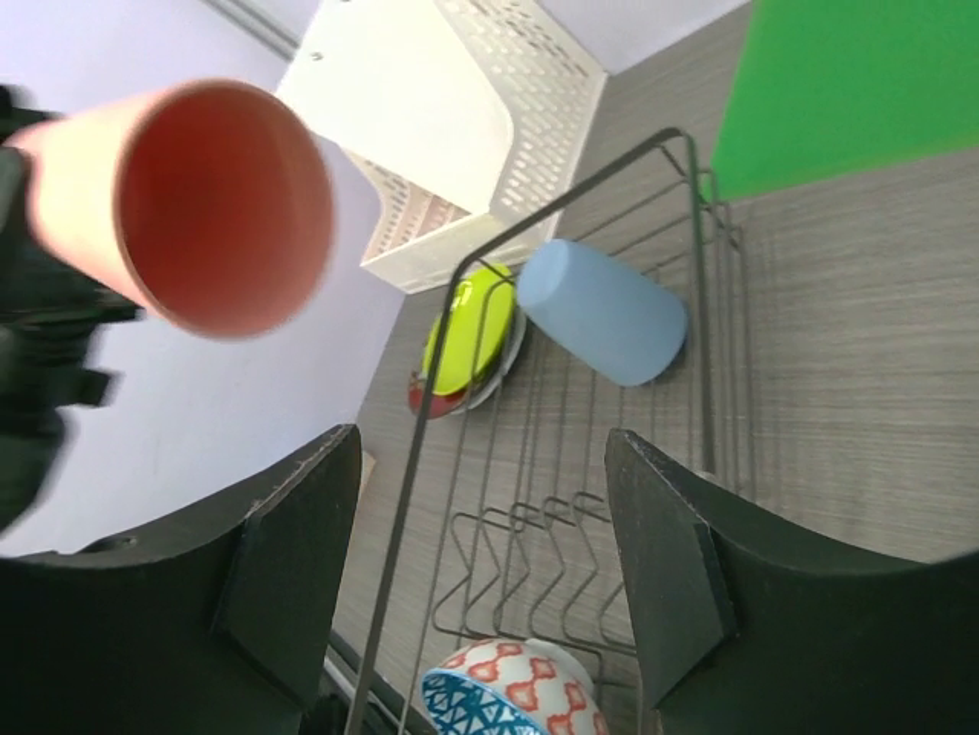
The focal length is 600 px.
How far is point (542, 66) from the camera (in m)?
0.654
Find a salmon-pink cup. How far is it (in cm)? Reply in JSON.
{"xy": [181, 195], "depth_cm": 22.8}
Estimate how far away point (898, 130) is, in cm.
37.6
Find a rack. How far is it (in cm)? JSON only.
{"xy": [528, 558], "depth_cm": 47.9}
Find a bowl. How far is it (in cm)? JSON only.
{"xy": [500, 685], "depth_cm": 29.1}
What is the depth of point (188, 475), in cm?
78.5
